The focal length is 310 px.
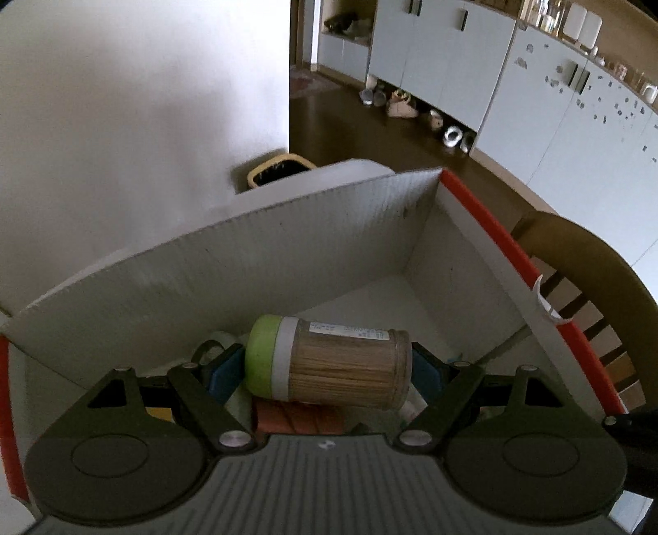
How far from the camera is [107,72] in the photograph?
489 mm

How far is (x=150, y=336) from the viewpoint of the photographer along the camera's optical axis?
0.155 meters

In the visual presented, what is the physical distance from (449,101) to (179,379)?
1.984m

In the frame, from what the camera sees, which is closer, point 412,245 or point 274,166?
point 412,245

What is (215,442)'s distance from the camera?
0.179 ft

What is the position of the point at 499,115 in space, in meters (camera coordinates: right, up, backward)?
(0.963, 0.873, -1.333)

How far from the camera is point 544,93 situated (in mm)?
1034

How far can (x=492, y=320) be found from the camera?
0.538 feet

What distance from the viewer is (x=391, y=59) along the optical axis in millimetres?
1669

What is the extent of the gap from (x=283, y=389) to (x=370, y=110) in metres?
2.148

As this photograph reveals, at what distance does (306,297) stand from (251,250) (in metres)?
0.070

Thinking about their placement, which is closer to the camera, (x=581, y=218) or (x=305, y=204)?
(x=305, y=204)

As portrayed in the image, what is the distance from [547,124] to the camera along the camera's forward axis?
3.701 ft

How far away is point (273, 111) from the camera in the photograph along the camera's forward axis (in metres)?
0.935

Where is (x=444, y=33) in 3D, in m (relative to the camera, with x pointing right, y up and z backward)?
(0.682, 1.368, -1.261)

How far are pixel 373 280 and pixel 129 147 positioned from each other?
82.9 cm

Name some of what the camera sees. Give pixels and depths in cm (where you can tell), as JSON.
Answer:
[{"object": "toothpick jar", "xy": [329, 362], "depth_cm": 12.4}, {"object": "wooden chair", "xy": [596, 263]}, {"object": "white corrugated box", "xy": [246, 255], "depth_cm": 14.7}, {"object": "small yellow-rimmed bin", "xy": [279, 171]}]

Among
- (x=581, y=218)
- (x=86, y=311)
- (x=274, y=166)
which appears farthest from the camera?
(x=581, y=218)
